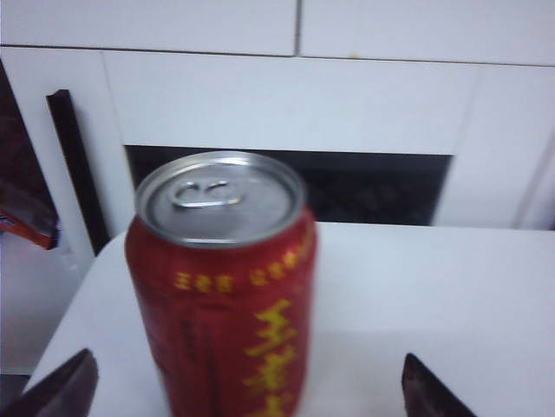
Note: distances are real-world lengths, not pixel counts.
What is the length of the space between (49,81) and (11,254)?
20.42 inches

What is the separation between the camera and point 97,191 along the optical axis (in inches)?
12.71

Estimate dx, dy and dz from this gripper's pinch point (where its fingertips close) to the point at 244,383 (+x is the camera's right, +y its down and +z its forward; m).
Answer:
(-0.004, 0.022, 0.037)

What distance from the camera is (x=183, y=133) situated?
297 mm

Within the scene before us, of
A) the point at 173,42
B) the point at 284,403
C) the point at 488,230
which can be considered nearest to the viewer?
the point at 284,403

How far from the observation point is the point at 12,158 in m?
0.712

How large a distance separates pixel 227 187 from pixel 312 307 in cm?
12.9

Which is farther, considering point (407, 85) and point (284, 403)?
point (407, 85)

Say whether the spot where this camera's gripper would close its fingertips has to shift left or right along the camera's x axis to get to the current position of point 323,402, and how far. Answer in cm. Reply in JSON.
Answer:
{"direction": "right", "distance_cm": 2.8}

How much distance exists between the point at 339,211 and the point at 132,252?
241 mm

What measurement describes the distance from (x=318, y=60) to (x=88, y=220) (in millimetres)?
223

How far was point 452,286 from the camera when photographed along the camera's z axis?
0.825ft

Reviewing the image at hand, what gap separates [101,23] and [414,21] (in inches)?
7.83

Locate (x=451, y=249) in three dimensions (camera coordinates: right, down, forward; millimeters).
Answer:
(120, 30, 281)

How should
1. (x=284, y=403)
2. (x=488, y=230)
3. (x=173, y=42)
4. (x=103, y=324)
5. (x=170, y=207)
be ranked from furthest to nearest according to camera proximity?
(x=488, y=230)
(x=173, y=42)
(x=103, y=324)
(x=284, y=403)
(x=170, y=207)

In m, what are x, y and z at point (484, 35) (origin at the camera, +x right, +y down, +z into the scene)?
(0.130, -0.111, 0.255)

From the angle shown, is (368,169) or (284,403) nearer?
(284,403)

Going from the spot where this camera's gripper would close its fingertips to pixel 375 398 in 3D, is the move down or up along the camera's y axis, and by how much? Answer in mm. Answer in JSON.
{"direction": "down", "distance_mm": 54}

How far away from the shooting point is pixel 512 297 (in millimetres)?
246

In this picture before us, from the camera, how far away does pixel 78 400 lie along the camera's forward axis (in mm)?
88

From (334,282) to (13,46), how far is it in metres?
0.263

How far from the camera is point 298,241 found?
0.120m

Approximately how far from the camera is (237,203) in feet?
0.397

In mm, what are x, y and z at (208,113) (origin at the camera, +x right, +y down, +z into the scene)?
(-54, -68, 287)

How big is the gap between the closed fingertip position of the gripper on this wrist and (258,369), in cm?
3.9

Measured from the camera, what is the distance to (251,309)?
11.5cm

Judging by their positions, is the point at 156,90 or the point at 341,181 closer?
the point at 156,90
